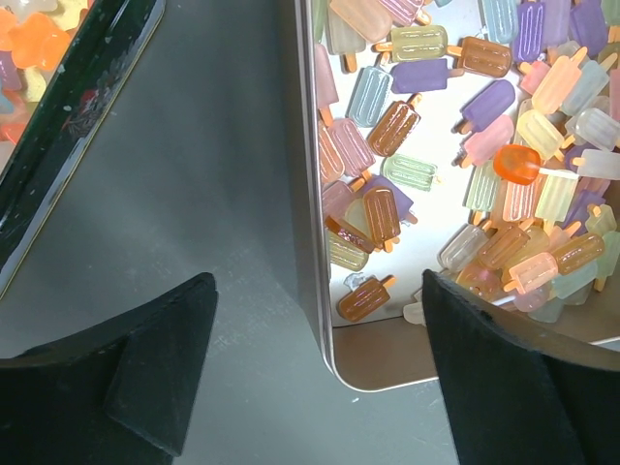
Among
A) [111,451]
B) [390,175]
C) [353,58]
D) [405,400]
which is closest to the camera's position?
[111,451]

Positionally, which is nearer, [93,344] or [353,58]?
[93,344]

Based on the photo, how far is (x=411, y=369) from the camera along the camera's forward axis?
0.170m

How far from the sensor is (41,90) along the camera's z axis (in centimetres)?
14.4

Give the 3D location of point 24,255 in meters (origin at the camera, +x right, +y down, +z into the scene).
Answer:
(-0.131, 0.010, 0.168)

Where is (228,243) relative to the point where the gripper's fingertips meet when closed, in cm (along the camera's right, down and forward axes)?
(-4.4, -1.4, 3.8)

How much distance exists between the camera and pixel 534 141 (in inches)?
7.80

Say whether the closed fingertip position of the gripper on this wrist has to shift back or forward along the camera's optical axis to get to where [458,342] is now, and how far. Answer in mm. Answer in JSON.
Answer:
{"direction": "back", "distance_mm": 40}

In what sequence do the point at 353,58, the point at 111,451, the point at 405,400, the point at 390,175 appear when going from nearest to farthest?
the point at 111,451, the point at 353,58, the point at 390,175, the point at 405,400

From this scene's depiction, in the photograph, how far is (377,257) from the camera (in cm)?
20.6

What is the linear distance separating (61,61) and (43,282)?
4.42 inches

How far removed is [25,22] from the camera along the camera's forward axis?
0.451 feet

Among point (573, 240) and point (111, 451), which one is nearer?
point (111, 451)

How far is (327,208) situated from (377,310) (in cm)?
6.6

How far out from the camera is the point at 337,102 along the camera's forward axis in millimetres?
176

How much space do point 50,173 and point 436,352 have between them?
0.156 metres

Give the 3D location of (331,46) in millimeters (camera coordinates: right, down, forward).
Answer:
(8, -84, 170)

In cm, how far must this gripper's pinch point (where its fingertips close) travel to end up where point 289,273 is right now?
5.1

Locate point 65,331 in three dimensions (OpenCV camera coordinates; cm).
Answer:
(-12.2, 4.8, 18.3)

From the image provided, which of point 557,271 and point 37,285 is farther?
point 557,271

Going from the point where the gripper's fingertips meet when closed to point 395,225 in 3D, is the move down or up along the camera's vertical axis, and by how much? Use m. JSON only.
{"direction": "up", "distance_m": 0.023}

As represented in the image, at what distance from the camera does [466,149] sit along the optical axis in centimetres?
19.8

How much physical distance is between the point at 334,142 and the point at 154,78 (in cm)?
8.4

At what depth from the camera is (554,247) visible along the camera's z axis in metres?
0.203

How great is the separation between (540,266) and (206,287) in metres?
0.173

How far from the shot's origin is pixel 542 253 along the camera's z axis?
0.202 metres

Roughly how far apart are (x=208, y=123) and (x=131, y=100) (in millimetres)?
33
